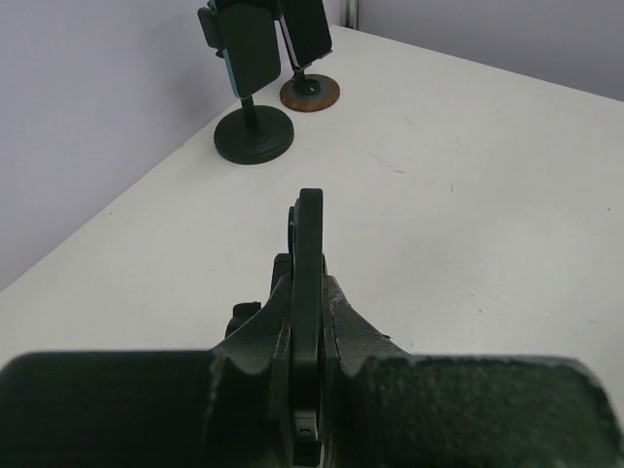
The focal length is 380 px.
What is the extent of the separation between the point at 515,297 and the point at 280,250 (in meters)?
0.247

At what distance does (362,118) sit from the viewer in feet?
1.819

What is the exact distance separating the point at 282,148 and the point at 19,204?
303 millimetres

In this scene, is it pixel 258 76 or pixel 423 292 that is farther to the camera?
pixel 258 76

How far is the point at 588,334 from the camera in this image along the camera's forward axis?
0.352 m

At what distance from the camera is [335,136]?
535 millimetres

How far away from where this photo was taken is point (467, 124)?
0.533 meters

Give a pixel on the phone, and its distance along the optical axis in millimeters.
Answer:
(310, 234), 118 millimeters

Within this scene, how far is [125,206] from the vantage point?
0.481 m

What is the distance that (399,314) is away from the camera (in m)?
0.375

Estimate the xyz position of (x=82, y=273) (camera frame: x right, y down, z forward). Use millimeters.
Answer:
(-260, 37, 425)

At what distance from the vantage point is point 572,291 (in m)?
0.378

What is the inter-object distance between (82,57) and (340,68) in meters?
0.387

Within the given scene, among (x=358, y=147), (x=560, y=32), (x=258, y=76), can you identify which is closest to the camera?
(x=258, y=76)

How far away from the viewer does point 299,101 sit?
1.878ft

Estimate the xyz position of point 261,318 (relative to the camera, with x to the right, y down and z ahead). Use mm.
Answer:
(-14, 20, 100)

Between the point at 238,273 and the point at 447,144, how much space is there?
1.058 feet

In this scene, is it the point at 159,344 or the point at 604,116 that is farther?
the point at 604,116
